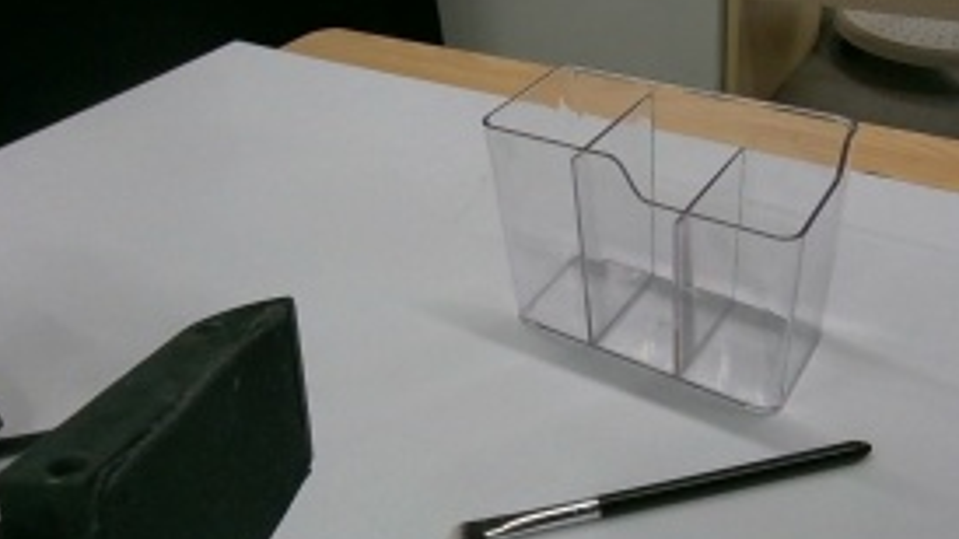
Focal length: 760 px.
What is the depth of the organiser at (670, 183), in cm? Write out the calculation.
True size ≈ 12.9 cm
Edges: (503, 208), (830, 269)
Size in pixels = sqrt((830 - 503)^2 + (269 - 208)^2) = 333 px
Depth = focal length * true size / size in pixels = 760 * 12.9 / 333 = 29.4 cm
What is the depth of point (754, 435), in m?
0.290
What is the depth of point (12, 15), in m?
1.129
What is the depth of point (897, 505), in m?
0.261
